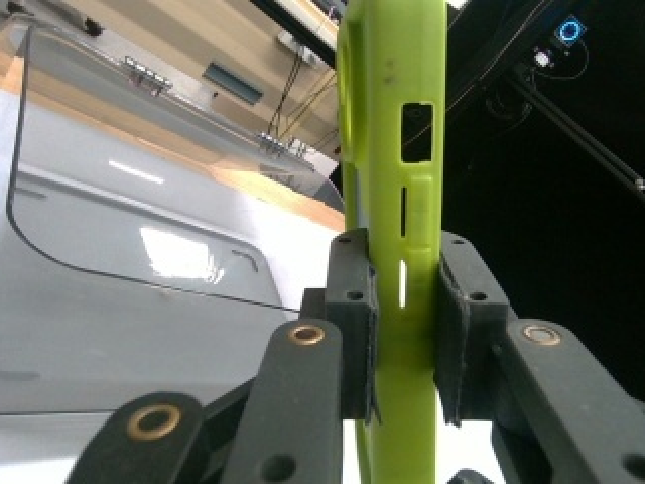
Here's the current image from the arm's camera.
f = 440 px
Query: What's the distance from my viewpoint to the green phone case at (394, 202) (centimetres)? Tell me briefly.
Result: Looks like 8.7cm.
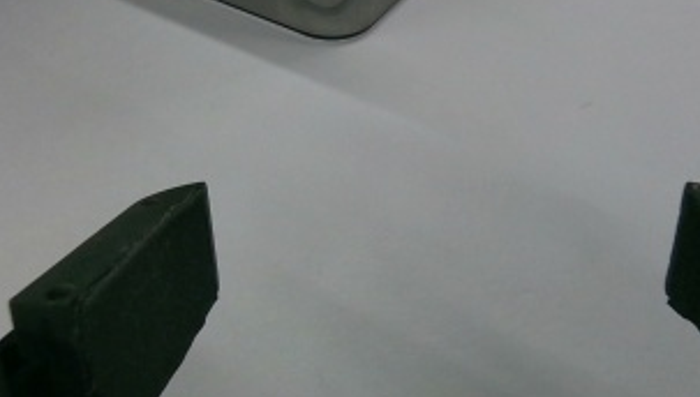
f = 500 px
Query: What's the distance from my viewpoint to the point at (149, 328) (centimetres)? Tell me briefly.
Result: Looks like 7.2cm.
